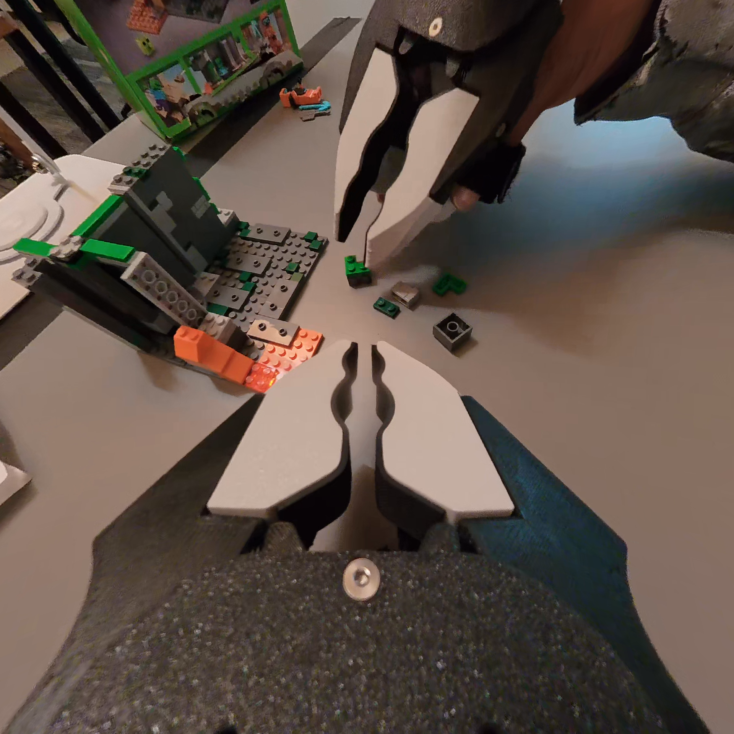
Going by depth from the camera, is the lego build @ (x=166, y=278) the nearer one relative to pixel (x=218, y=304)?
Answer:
yes
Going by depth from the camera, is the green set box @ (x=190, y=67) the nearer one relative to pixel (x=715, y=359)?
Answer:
no
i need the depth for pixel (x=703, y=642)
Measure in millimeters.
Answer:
I'd say 115 millimeters.
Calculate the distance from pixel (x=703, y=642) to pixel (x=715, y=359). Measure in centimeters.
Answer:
approx 12.7 centimeters
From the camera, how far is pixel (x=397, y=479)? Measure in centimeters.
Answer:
Depth: 6.9 centimeters.
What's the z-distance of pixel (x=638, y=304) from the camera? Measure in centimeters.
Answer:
Around 17.8 centimeters.
